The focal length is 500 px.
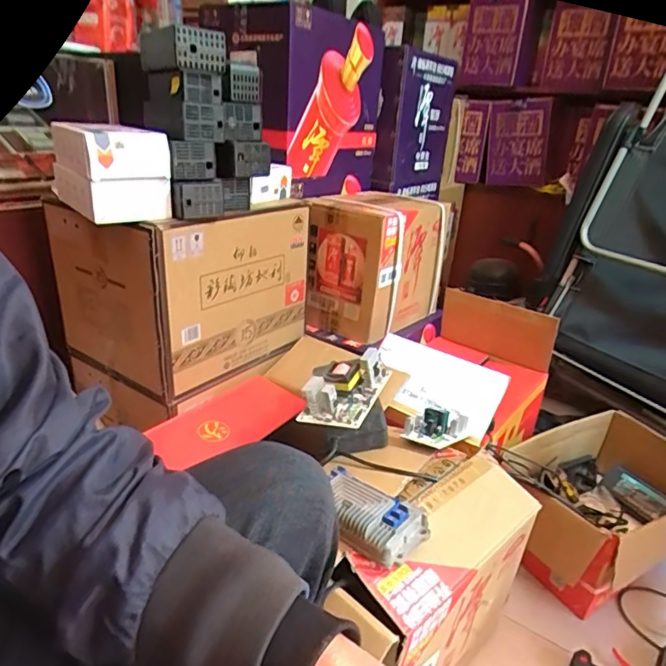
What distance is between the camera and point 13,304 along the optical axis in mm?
279

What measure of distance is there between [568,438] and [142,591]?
101.9 centimetres

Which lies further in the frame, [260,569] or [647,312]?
[647,312]

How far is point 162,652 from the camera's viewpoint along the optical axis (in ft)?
0.863

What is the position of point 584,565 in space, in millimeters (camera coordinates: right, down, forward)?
(411, 379, 821)

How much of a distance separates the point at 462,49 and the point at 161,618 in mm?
1723

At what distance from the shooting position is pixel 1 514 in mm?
288

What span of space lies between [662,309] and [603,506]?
18.33 inches

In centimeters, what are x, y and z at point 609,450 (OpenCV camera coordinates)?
(62.5, 26.6, 113.4)

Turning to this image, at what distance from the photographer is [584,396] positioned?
55.25 inches

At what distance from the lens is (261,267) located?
0.956 metres

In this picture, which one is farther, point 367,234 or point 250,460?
point 367,234

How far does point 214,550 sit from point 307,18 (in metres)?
0.936

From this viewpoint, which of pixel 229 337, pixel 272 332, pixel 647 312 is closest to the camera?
pixel 229 337

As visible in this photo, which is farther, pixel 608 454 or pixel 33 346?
pixel 608 454

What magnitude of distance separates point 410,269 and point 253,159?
45.1 centimetres

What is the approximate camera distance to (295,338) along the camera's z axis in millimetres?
1117

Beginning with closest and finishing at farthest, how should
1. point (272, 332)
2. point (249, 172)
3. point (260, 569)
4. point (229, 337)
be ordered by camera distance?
point (260, 569)
point (249, 172)
point (229, 337)
point (272, 332)

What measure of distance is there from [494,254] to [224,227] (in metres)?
1.102

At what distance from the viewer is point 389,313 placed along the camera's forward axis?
109.4cm

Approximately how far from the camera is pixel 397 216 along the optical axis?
3.302 ft

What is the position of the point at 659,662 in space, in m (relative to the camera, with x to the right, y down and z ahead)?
(0.523, 0.527, 0.803)

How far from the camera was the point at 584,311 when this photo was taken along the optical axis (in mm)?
1318
